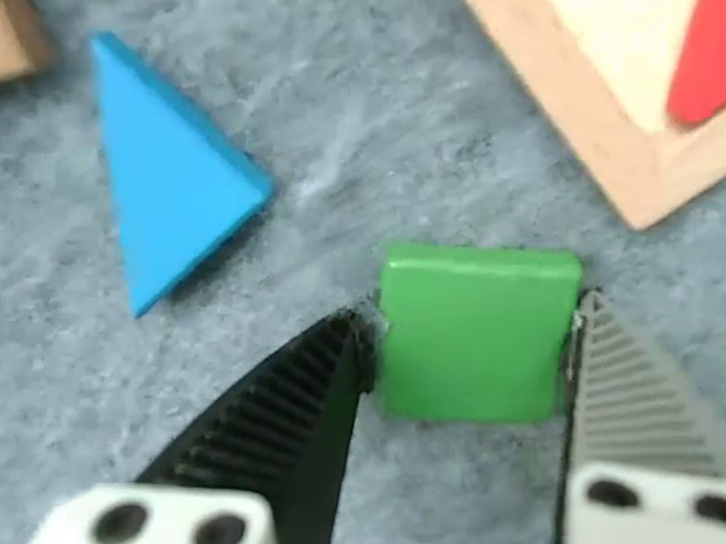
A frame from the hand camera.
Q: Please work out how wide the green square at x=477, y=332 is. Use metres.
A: The green square at x=477, y=332: about 0.034 m.
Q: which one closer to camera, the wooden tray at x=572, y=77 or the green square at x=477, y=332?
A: Going with the wooden tray.
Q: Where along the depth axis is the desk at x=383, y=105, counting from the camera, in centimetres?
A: 10.1 cm.
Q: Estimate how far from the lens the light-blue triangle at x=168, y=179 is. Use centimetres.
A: That's 9.7 cm.
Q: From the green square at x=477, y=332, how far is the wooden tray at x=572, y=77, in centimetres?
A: It comes to 4.9 cm.
